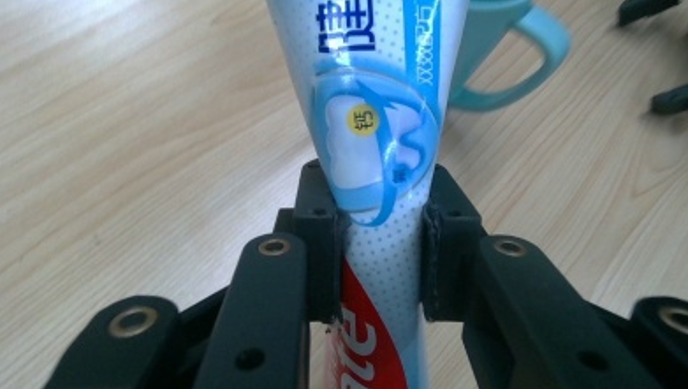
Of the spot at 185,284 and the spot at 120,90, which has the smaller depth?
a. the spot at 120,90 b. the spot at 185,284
b
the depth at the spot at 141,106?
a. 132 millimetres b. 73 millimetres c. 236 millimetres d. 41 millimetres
c
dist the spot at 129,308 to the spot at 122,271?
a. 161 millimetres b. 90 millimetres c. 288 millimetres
a
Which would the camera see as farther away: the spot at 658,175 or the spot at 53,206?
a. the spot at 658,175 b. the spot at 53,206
a
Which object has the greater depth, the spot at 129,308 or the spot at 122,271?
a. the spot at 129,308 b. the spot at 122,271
b
